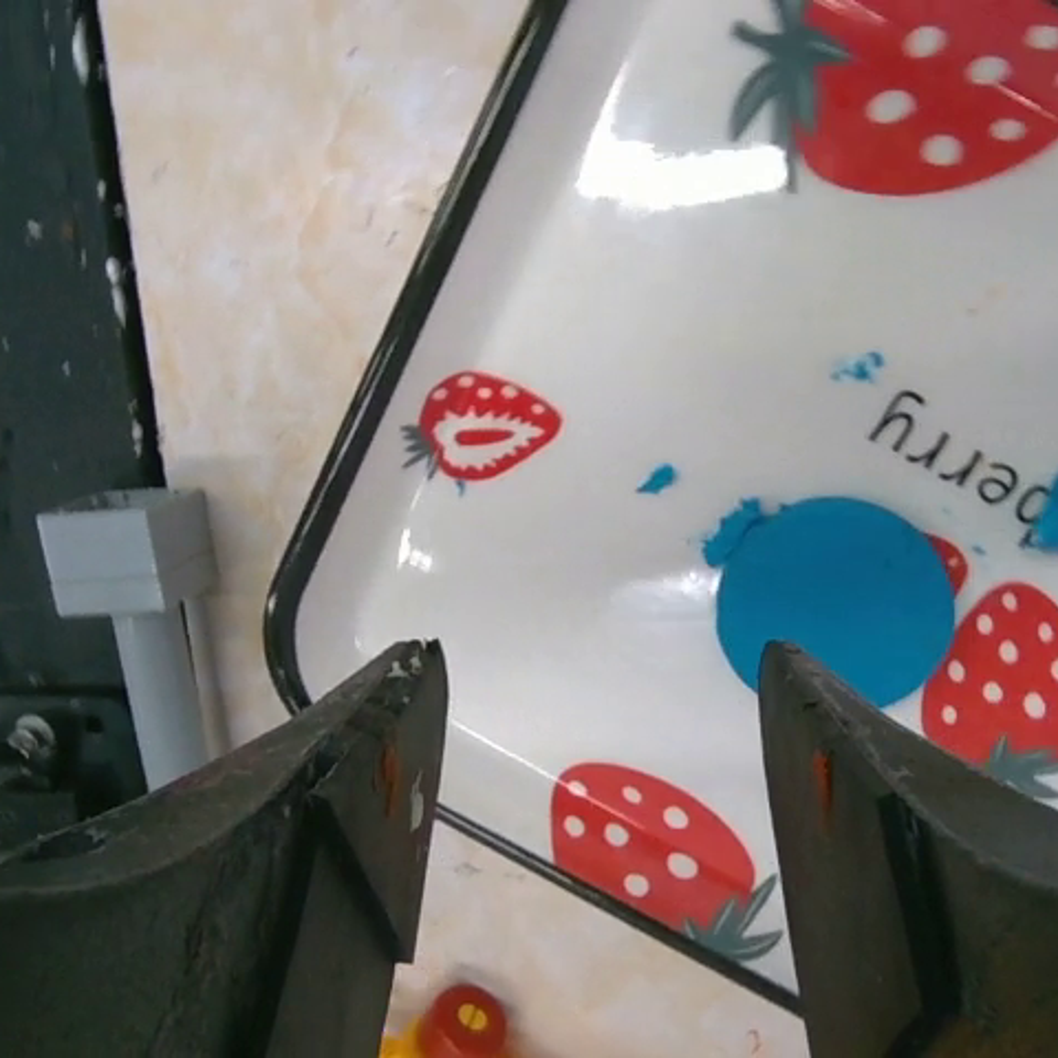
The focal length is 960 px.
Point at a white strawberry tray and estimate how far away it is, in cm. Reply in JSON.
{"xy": [902, 347], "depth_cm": 24.5}
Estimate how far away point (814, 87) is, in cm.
23.3
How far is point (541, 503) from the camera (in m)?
0.268
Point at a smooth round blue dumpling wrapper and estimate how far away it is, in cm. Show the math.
Location: (836, 589)
Opposite edges: (721, 583), (955, 613)
Span in the image = sqrt((955 - 721)**2 + (613 - 583)**2) = 236 px
Physical span ~ 6.3 cm
Depth = focal length * physical span / span in the image = 960 * 6.3 / 236 = 25.6 cm
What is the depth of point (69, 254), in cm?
27.2
